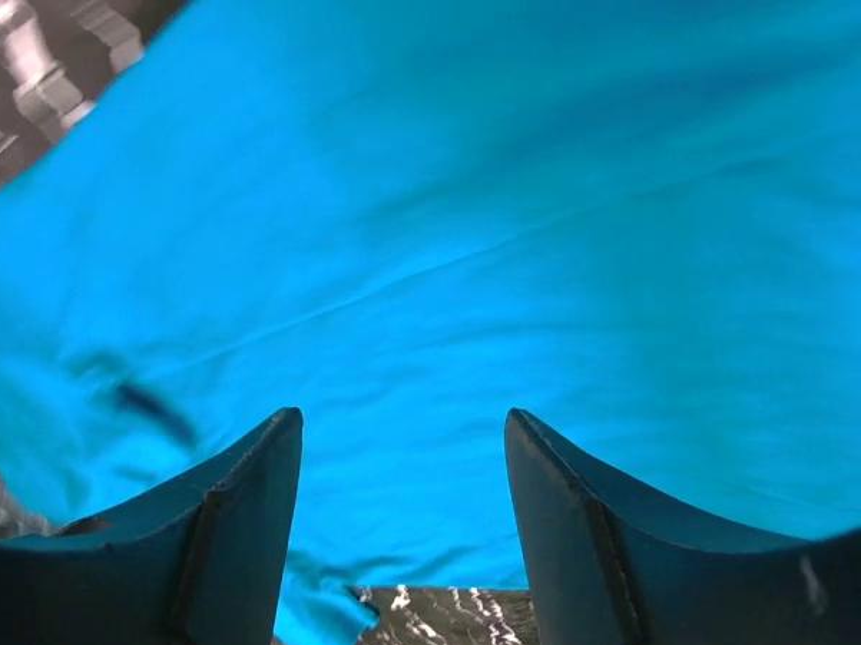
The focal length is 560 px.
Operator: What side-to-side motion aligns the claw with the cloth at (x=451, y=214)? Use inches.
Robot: The left/right displacement of the cloth at (x=451, y=214) relative to the tool tip is 0.7 in right.
